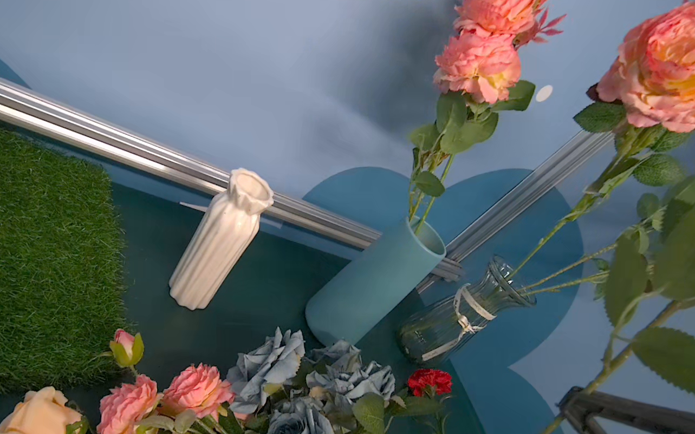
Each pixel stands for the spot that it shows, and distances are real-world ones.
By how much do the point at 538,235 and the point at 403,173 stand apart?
1.008 ft

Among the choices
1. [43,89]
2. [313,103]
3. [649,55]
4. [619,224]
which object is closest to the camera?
[649,55]

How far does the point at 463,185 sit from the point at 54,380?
72.3 centimetres

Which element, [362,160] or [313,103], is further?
[362,160]

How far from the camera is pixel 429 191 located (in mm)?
453

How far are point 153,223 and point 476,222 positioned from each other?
667mm

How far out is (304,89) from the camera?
526 millimetres

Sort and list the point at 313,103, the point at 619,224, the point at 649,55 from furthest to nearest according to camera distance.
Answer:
1. the point at 619,224
2. the point at 313,103
3. the point at 649,55

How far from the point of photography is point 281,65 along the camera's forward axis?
49.3cm

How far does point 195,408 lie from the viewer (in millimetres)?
296

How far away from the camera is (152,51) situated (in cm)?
42.3

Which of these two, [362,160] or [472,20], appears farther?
[362,160]

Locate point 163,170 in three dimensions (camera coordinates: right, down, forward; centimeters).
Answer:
(-24.0, -5.6, 45.1)

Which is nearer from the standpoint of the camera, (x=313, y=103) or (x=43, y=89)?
(x=43, y=89)

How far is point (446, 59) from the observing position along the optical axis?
39.6 cm

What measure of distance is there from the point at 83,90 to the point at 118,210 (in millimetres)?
137

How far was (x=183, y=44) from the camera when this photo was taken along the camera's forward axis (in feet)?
1.420

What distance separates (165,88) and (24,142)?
0.177 m

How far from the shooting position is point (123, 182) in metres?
0.469

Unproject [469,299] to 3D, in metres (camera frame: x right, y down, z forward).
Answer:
(0.190, 0.130, 0.620)

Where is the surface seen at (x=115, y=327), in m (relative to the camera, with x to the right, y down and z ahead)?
(-0.239, 0.105, 0.327)

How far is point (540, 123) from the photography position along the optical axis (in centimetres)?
73.4

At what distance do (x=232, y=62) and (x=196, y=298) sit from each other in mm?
276
